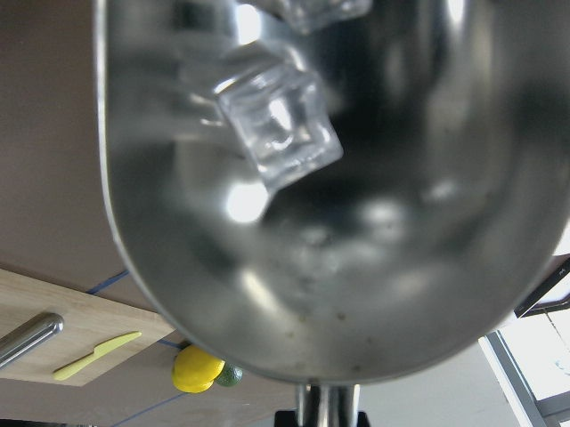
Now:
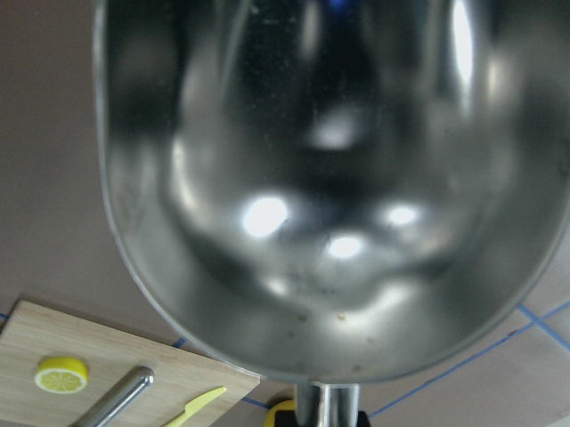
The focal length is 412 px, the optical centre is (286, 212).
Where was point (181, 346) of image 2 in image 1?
[97, 293]
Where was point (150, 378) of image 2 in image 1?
[59, 325]
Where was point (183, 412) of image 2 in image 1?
[92, 353]
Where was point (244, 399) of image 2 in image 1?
[159, 342]
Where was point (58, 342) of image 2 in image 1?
out of view
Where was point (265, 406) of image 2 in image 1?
[178, 346]
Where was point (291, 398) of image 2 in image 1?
hidden
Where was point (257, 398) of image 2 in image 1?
[172, 340]
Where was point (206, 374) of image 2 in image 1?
[121, 321]
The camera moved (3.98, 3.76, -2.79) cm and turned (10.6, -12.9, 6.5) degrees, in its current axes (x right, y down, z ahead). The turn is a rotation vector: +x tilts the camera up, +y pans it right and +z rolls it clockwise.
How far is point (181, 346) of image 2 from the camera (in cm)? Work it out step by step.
In image 1: (97, 293)
Lens distortion: small
With the camera's turn undone = (97, 293) rotated by (-10.6, 12.9, -6.5) degrees = (207, 383)
Disparity in y = 383 - 346 = 37 px
Pixels from centre = 383 - 212 = 171 px
Depth = (focal length * move down - pixels from centre * move ahead) / disparity = (412 * 3.76 - 171 * (-2.79)) / 37 = (1549.12 - (-477.09)) / 37 = 2026.21 / 37 = 54.8 cm
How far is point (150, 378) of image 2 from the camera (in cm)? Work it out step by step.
In image 1: (59, 325)
Lens distortion: small
With the camera's turn undone = (59, 325) rotated by (-10.6, 12.9, -6.5) degrees = (174, 418)
Disparity in y = 418 - 378 = 40 px
Pixels from centre = 418 - 212 = 206 px
Depth = (focal length * move down - pixels from centre * move ahead) / disparity = (412 * 3.76 - 206 * (-2.79)) / 40 = (1549.12 - (-574.74)) / 40 = 2123.86 / 40 = 53.1 cm
